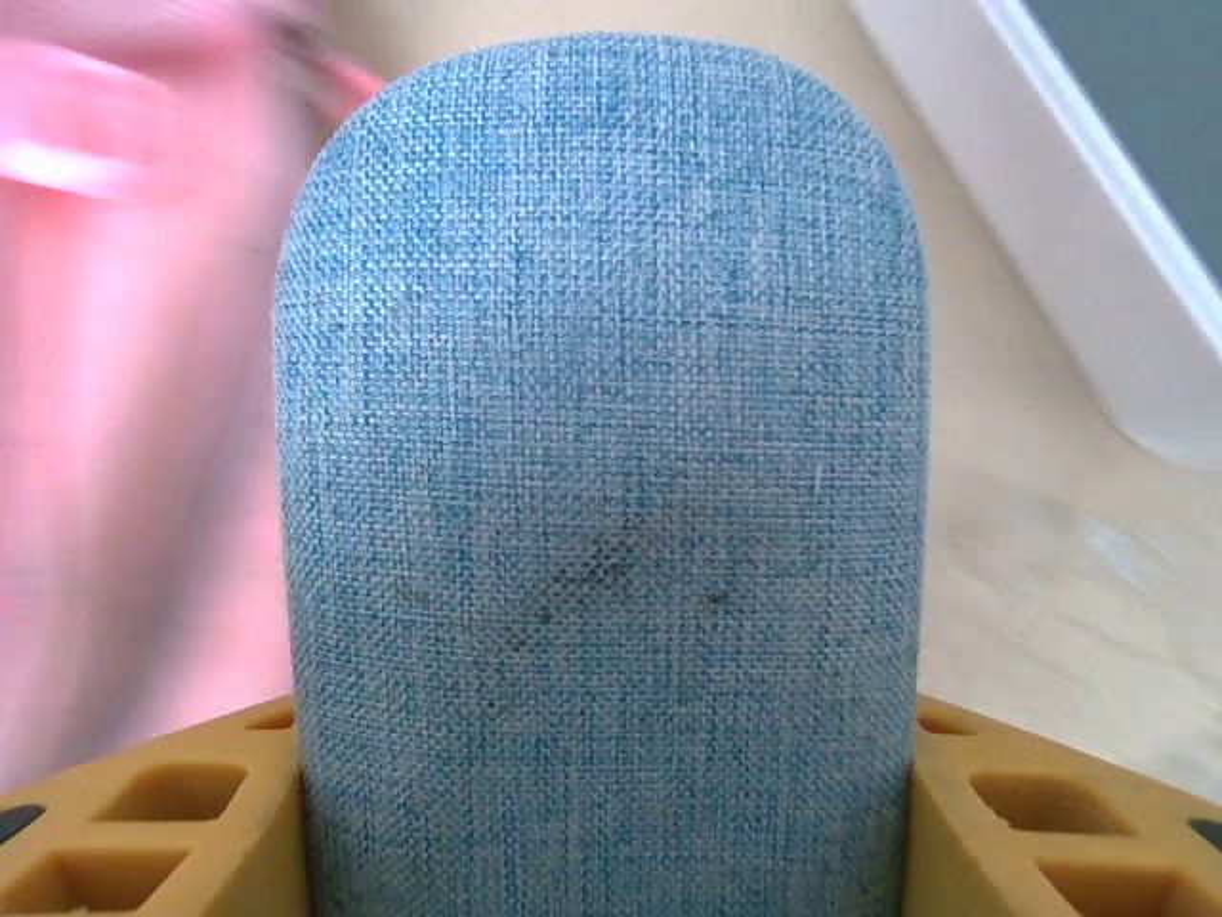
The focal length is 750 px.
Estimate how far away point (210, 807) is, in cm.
6.7
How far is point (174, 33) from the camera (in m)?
0.18
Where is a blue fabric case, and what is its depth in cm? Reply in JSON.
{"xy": [602, 440], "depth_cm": 5.9}
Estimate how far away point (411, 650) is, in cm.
6.0
